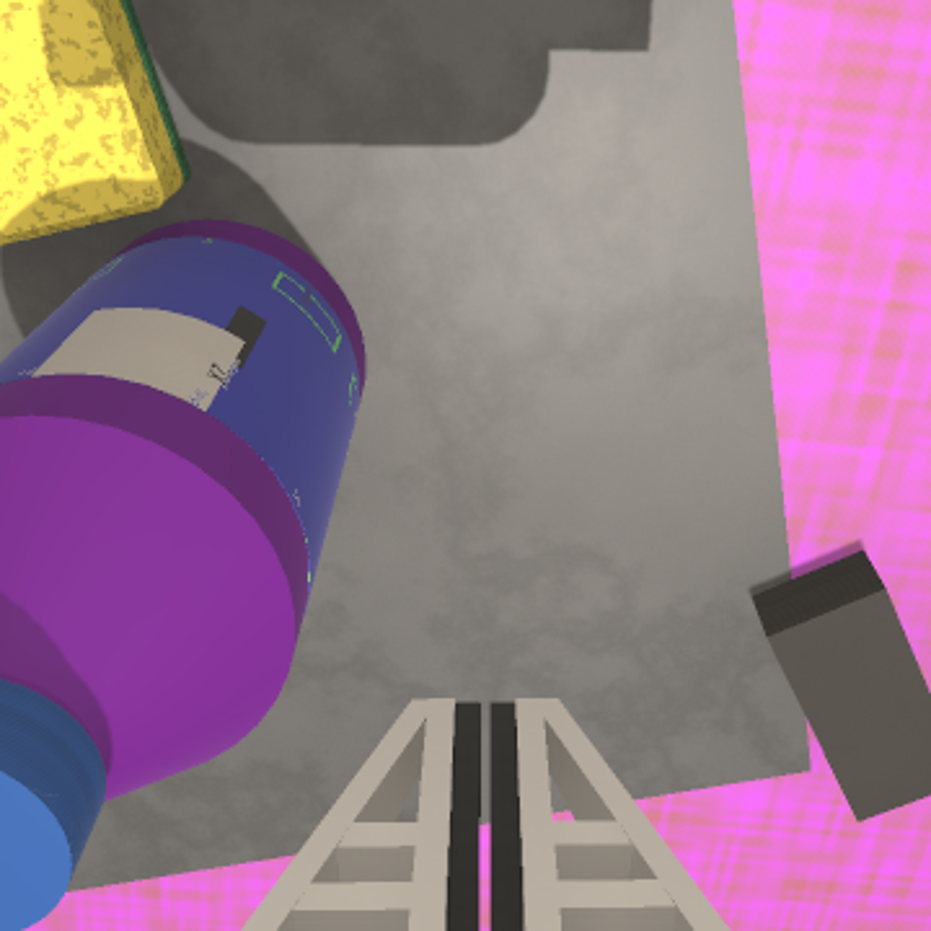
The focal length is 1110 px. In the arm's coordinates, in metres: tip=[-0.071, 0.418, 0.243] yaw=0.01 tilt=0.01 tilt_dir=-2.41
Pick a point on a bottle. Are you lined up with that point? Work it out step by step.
Bottle: at (86, 575)
Going straight down, the gripper lands at: (489, 237)
Gap right in the image ≈ -0.052 m
Gap up in the image ≈ -0.010 m
Image right, in the arm's axes = (cos(yaw), sin(yaw)) = (cos(0.01), sin(0.01)) = (1.000, 0.010)
Image up, in the arm's axes = (-sin(yaw), cos(yaw)) = (-0.010, 1.000)
Move = gap right × image right + gap up × image up = -0.052 × (1.000, 0.010) + (-0.010) × (-0.010, 1.000) = (-0.052, -0.011) m
New position = tip + move = (-0.071, 0.418) + (-0.052, -0.011) = (-0.123, 0.407) m
Distance to move = √((-0.052)² + (-0.011)²) = 0.053 m
Lined up (within 0.02 m)? 0.053 ≥ 0.02, so no
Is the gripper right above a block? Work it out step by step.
Block: at (859, 686)
Going straight down, the gripper lands at: (489, 237)
Gap right in the image ≈ 0.096 m
Gap up in the image ≈ -0.112 m
Image right, in the arm's axes = (cos(yaw), sin(yaw)) = (cos(0.01), sin(0.01)) = (1.000, 0.010)
Image up, in the arm's axes = (-sin(yaw), cos(yaw)) = (-0.010, 1.000)
Move = gap right × image right + gap up × image up = 0.096 × (1.000, 0.010) + (-0.112) × (-0.010, 1.000) = (0.097, -0.111) m
New position = tip + move = (-0.071, 0.418) + (0.097, -0.111) = (0.026, 0.307) m
Distance to move = √(0.097² + (-0.111)²) = 0.147 m
Lined up (within 0.02 m)? 0.147 ≥ 0.02, so no
